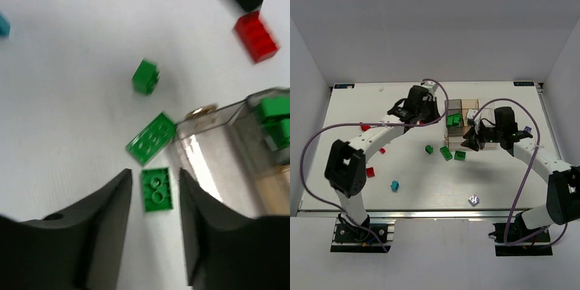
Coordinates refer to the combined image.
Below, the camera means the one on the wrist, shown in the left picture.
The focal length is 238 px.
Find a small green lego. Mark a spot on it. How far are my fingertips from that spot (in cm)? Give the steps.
Where the fingertips would meet: pixel (155, 174), depth ≈ 14.9 cm
Small green lego: pixel (156, 189), depth ≈ 26.8 cm
Ahead = object depth − fingertip depth = 26.8 − 14.9 = 11.9 cm
Right of the fingertips ≈ -0.3 cm
Down from the fingertips ≈ 3.0 cm
Straight-line distance = √(ahead² + right² + down²) = √(11.9² + (-0.3)² + 3.0²) = 12.3 cm
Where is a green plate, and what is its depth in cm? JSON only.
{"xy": [151, 137], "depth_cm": 28.9}
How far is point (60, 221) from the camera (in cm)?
6.9
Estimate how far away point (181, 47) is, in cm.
32.9
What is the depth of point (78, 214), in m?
0.079
